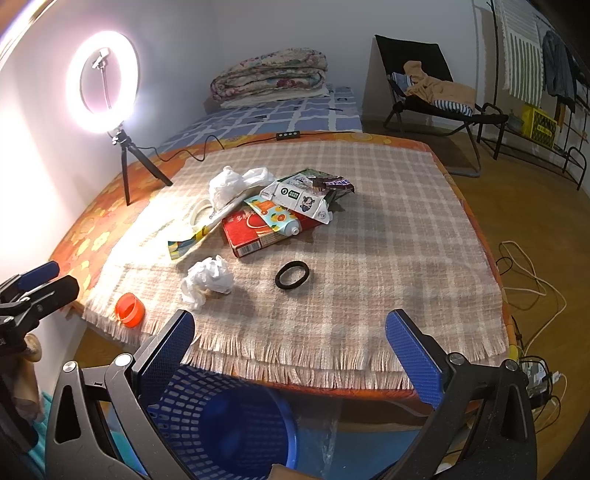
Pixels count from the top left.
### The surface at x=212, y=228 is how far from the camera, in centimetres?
32.3 centimetres.

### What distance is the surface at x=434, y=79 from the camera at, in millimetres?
937 millimetres.

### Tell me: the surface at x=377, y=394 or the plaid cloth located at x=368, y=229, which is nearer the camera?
The surface at x=377, y=394.

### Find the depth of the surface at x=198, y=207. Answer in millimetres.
405 millimetres.

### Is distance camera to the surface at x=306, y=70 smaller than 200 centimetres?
Yes.

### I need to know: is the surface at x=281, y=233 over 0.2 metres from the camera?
Yes.

